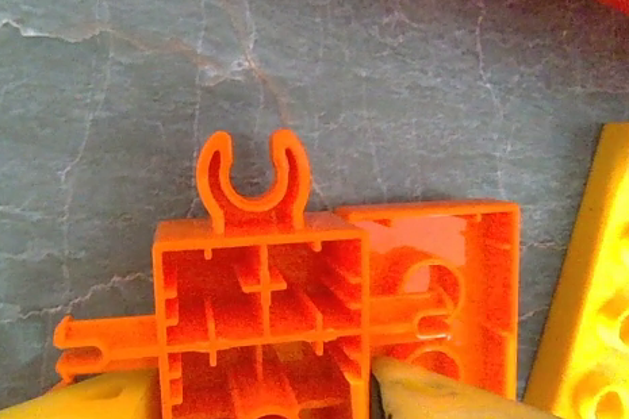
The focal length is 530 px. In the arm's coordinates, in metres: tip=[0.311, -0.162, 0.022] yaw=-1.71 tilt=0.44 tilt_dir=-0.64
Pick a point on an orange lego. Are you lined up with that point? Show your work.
Orange lego: at (256, 337)
Going straight down, the gripper lands at: (269, 387)
Offset right in the image ≈ -0.005 m
Offset up in the image ≈ 0.015 m
Image right, in the arm's axes = (cos(yaw), sin(yaw)) = (cos(-1.71), sin(-1.71)) = (-0.139, -0.990)
Image up, in the arm's axes = (-sin(yaw), cos(yaw)) = (0.990, -0.139)
Move = offset right * image right + offset up * image up = -0.005 * (-0.139, -0.990) + 0.015 * (0.990, -0.139) = (0.016, 0.003) m
Target = tip + move = (0.311, -0.162) + (0.016, 0.003) = (0.327, -0.159) m
Length of the move = sqrt(0.016^2 + 0.003^2) = 0.016 m
Lined up (within 0.02 m)? 0.016 < 0.02, so yes
